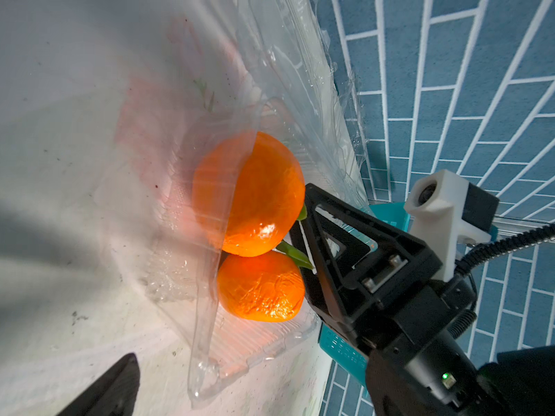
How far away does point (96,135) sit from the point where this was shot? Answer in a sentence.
Point (96,135) has a depth from the camera of 9.3 cm.

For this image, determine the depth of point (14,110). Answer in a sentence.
Point (14,110) has a depth from the camera of 7.1 cm.

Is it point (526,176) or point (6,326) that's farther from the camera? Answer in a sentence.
Given point (526,176) and point (6,326), the farther one from the lens is point (526,176).

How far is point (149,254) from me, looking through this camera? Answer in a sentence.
The camera is separated from point (149,254) by 12.1 cm.

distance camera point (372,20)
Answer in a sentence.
Point (372,20) appears at a camera distance of 27.6 cm.

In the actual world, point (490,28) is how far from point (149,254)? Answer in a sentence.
Point (490,28) and point (149,254) are 36.1 cm apart.

